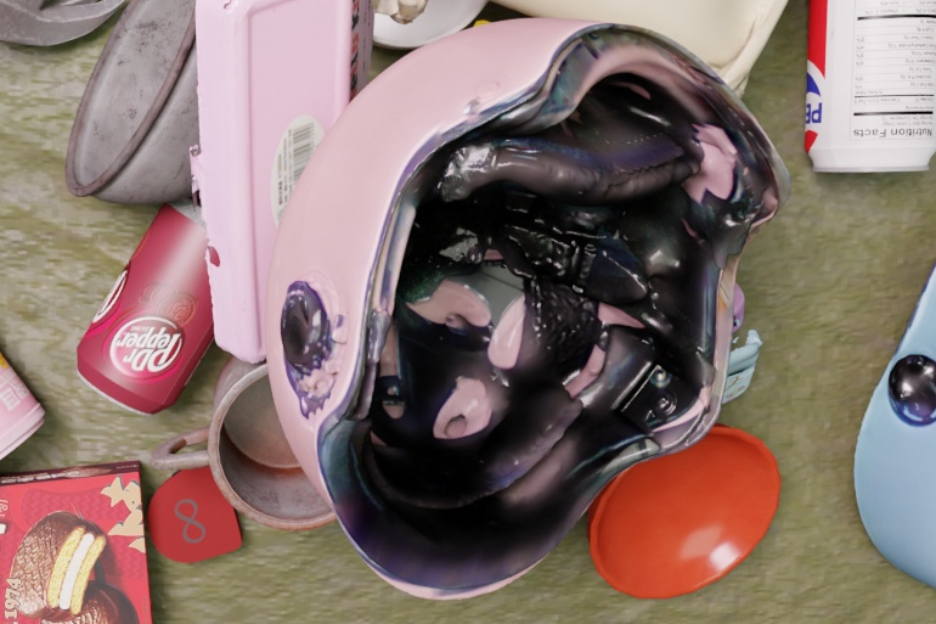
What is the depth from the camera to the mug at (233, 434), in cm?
61.5
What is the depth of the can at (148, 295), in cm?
62.3
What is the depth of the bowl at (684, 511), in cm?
66.4
